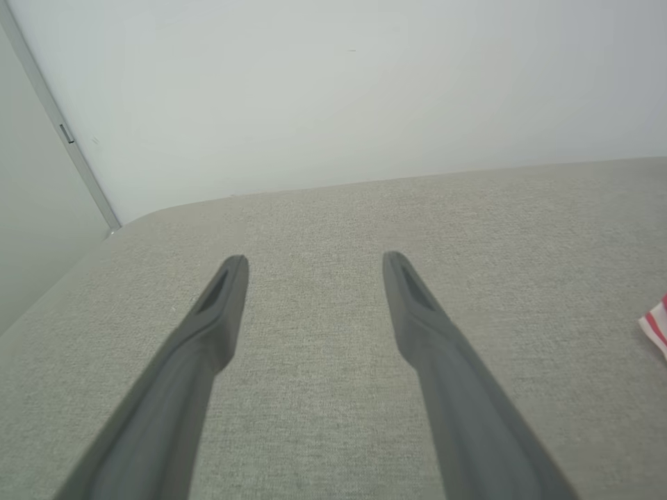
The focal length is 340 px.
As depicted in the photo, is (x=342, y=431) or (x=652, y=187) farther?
(x=652, y=187)

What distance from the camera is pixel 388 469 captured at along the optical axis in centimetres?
17.5

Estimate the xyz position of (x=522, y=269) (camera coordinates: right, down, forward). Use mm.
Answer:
(150, 15, 271)

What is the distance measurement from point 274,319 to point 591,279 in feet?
0.793

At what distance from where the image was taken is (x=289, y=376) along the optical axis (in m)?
0.222

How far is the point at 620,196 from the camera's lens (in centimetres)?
34.4

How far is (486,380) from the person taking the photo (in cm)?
6.5

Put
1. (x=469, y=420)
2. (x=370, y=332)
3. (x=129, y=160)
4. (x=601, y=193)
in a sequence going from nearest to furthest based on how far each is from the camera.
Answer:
(x=469, y=420) → (x=370, y=332) → (x=601, y=193) → (x=129, y=160)

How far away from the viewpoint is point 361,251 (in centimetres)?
32.2

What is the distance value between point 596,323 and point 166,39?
690 mm

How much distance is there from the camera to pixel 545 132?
0.589 m

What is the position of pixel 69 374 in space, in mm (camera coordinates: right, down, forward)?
(-201, 95, 254)

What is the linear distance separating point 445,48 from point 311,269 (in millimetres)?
453

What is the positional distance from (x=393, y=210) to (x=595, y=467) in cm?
27.6

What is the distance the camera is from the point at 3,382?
0.261m

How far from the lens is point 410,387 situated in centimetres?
20.6

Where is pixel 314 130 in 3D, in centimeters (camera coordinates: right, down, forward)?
(-3.5, -22.0, 62.2)

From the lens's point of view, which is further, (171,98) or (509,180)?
(171,98)

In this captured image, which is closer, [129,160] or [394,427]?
[394,427]

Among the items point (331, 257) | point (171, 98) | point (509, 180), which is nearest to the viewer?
point (331, 257)

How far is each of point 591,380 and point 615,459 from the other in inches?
1.69

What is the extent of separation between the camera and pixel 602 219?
0.313m

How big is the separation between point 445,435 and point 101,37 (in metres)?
0.755
